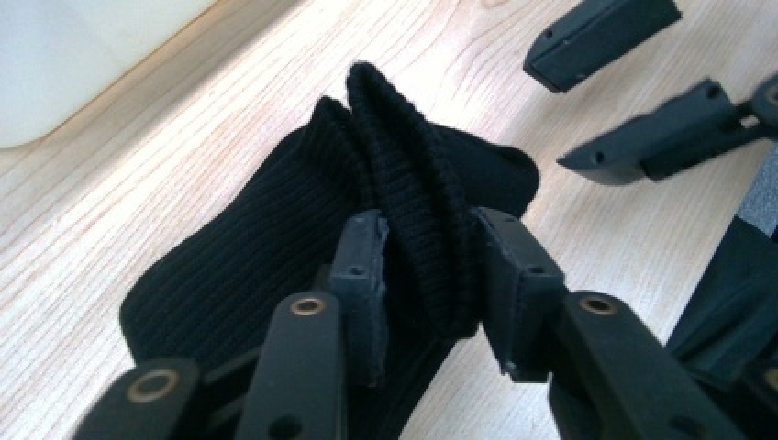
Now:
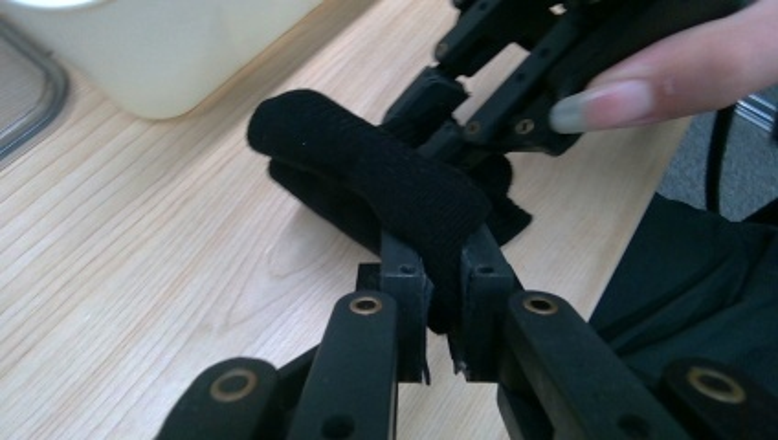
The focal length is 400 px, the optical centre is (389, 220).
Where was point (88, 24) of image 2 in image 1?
out of view
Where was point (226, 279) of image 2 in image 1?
[87, 397]
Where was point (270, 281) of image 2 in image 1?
hidden
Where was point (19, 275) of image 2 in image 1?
out of view
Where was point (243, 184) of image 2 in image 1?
[123, 248]
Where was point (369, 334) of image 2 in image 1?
on the gripper
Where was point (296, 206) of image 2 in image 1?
hidden
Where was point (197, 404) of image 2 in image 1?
on the gripper
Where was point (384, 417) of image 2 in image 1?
on the gripper
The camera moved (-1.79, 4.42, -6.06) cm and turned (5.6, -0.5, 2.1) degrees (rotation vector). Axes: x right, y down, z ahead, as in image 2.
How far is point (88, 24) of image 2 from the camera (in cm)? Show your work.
Same point in image 1: out of view, so can't triangulate
Depth by eye ≈ 14.0 cm
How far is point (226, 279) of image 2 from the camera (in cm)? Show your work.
Same point in image 1: (87, 397)
Lens distortion: small
With the camera's turn undone = (87, 397) rotated by (-5.6, 0.5, -2.1) degrees = (85, 456)
Disparity in y = 456 - 279 = 177 px
Pixels from centre = 456 - 220 = 236 px
Depth = (focal length · move down - pixels from centre · move ahead) / disparity = (400 · 4.42 - 236 · (-6.06)) / 177 = (1768 - (-1430.16)) / 177 = 3198.16 / 177 = 18.1 cm
